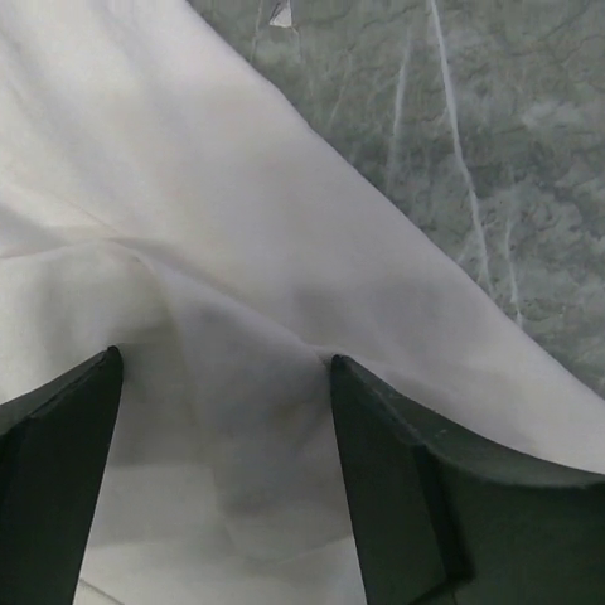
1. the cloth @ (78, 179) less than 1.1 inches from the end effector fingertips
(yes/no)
no
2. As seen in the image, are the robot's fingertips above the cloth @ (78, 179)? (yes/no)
no
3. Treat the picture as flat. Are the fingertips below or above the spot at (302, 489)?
above
